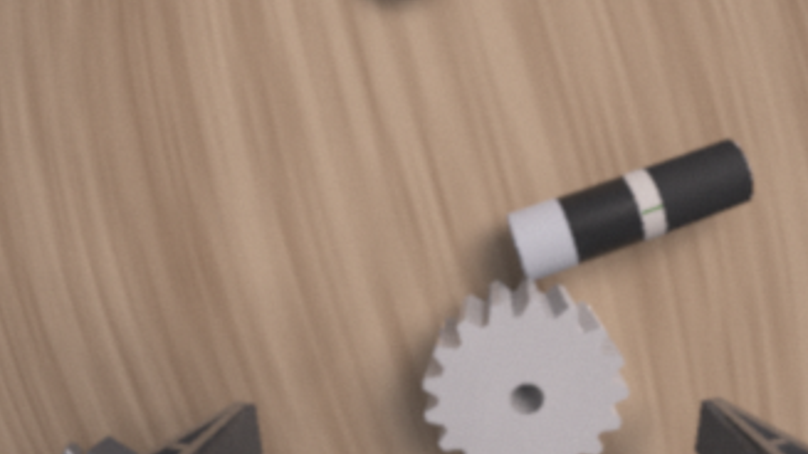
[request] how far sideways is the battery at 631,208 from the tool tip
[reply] 2.9 centimetres right
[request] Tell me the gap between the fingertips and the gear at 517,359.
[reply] 2.0 centimetres
